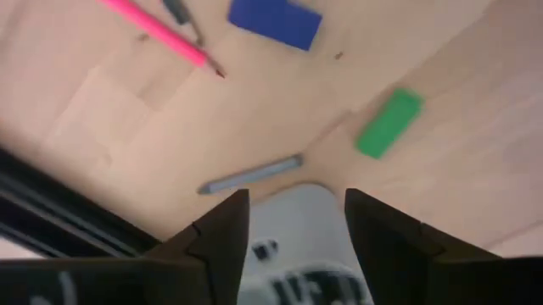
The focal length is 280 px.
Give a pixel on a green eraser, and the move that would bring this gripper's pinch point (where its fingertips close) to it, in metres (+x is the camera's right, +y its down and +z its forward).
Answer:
(389,124), offset (0.069, -0.040, 0.076)

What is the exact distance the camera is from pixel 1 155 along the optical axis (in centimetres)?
20.6

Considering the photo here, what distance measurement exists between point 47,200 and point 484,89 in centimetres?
32.6

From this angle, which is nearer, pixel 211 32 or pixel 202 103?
pixel 211 32

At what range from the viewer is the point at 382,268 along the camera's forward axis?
7.8 centimetres

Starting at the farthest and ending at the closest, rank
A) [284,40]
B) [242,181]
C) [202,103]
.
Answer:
[242,181], [202,103], [284,40]

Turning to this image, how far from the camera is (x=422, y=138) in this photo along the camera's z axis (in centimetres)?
19.5

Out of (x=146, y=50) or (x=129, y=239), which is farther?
(x=129, y=239)

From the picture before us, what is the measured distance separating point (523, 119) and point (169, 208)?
0.904ft

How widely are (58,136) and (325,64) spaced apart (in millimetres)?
200

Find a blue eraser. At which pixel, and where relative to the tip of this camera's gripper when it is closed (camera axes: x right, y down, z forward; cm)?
[276,21], offset (-0.9, -9.4, 4.4)

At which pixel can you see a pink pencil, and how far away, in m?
(162,33), 0.158 m

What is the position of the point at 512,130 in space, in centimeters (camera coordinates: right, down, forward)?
(16.7, -1.7, 19.0)

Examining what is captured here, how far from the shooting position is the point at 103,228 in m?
0.232

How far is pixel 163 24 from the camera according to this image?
0.160m

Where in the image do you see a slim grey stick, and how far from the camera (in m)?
(250,174), 0.211 m

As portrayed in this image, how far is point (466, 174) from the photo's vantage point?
8.26 inches

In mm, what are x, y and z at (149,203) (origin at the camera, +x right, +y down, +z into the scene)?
(-107, 42, 235)

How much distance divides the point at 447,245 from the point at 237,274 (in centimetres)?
5.8

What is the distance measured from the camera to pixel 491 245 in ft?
0.820

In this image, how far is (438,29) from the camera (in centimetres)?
15.8
